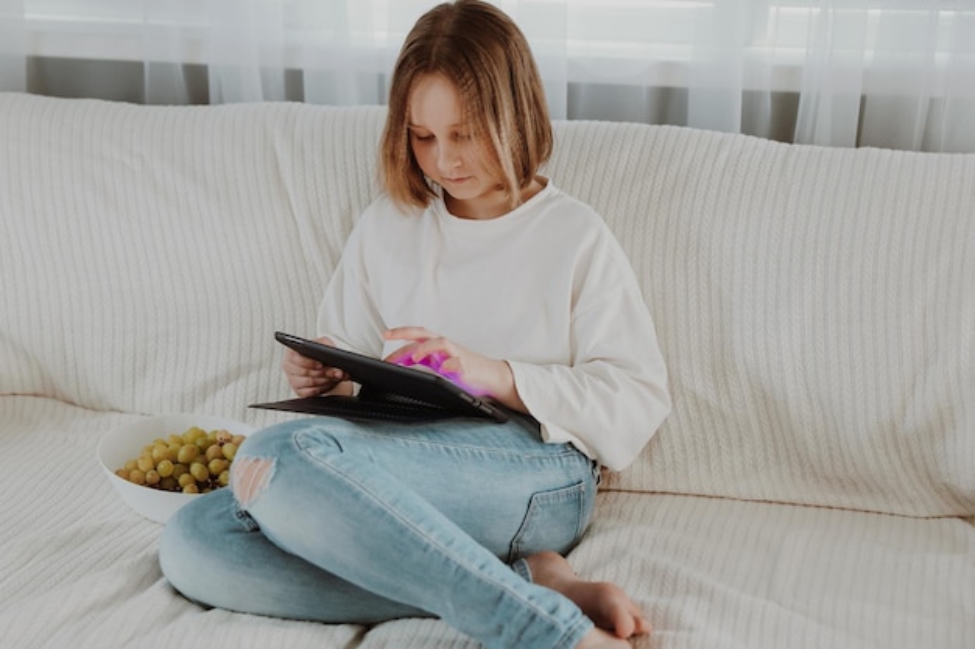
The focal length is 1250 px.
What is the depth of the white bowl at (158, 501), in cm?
164.3
